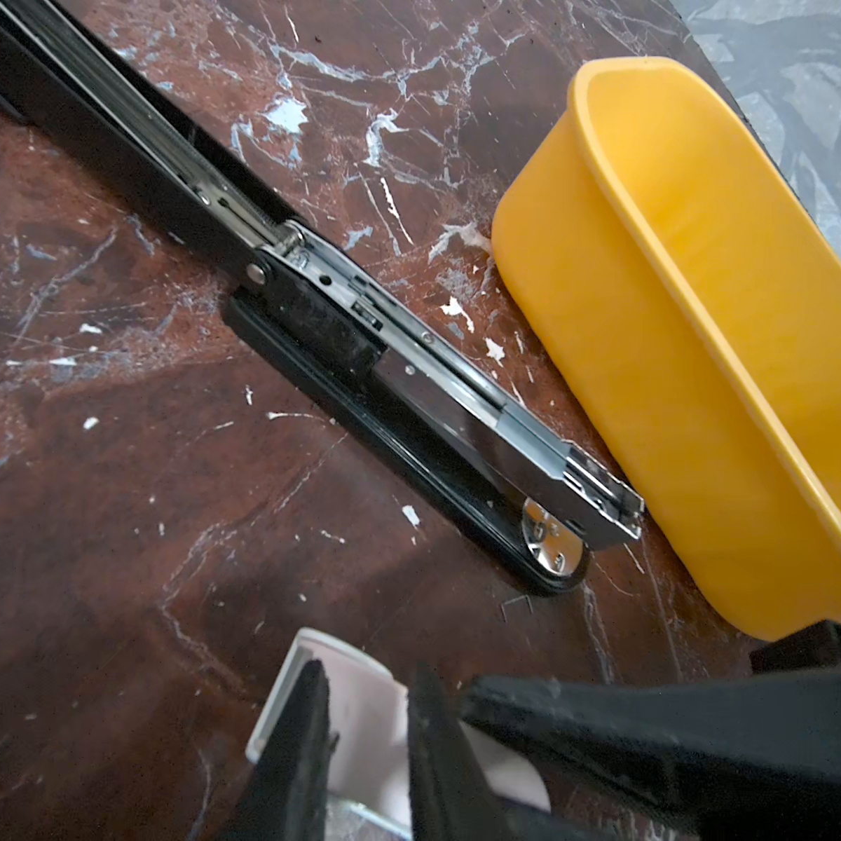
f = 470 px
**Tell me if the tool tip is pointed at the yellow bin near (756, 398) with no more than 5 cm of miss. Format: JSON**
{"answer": false}

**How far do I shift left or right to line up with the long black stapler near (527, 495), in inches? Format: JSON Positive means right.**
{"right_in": 2.1}

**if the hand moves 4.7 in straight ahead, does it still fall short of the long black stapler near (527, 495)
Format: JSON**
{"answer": false}

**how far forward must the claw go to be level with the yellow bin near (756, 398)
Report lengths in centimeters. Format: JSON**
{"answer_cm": 7.2}

